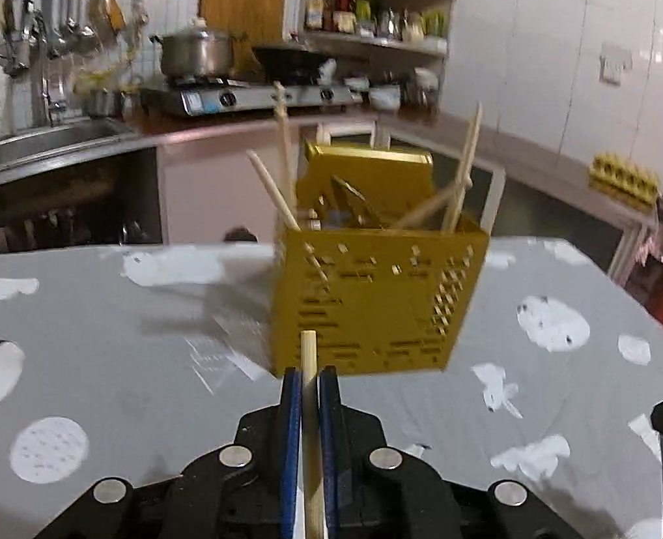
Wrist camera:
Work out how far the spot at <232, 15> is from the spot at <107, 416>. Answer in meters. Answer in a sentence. From the spot at <232, 15> to the spot at <107, 416> it is 1.655 m.
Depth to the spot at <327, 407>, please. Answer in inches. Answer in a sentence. From where the picture was taken, the spot at <327, 407> is about 3.7 in away.
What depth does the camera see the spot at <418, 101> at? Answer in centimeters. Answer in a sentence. The camera sees the spot at <418, 101> at a depth of 182.3 cm.
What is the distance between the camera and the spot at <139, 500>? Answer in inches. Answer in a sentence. Measured from the camera, the spot at <139, 500> is 2.5 in away.
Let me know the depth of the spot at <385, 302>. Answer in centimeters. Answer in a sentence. Along the camera's viewing axis, the spot at <385, 302> is 28.8 cm out.
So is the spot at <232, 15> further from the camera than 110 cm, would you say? Yes
